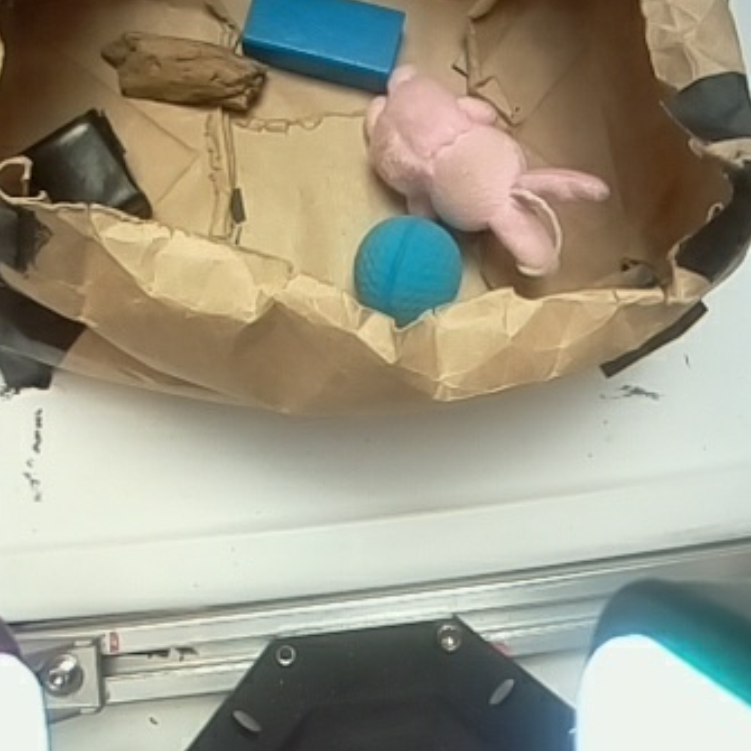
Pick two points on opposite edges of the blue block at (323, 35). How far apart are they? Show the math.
Real size ≈ 6.1 cm
Opposite edges: (247, 16), (395, 53)
Size in the image = √((395 − 247)² + (53 − 16)²) = 153 px
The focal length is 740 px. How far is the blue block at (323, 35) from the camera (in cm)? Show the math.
Depth = focal length × real size ÷ size in the image = 740 × 6.1 ÷ 153 = 29.5 cm
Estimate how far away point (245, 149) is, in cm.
30.3
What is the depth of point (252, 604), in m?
0.29
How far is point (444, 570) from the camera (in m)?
0.29
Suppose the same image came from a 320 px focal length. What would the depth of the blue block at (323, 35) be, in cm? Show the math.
Depth = focal length × real size ÷ size in the image = 320 × 6.1 ÷ 153 = 12.8 cm
